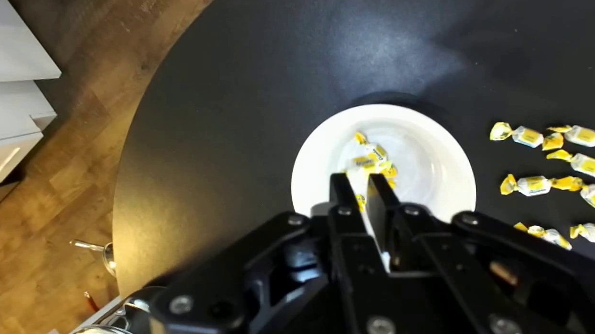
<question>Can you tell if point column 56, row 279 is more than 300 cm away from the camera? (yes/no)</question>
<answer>No.</answer>
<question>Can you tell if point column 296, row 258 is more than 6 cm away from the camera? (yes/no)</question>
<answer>Yes.</answer>
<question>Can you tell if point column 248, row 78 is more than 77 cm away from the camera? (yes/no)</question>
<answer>No.</answer>
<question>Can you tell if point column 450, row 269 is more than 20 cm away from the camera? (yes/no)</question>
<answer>No.</answer>
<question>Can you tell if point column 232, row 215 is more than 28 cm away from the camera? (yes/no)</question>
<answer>Yes.</answer>
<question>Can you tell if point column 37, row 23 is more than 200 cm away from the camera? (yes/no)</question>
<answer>No.</answer>
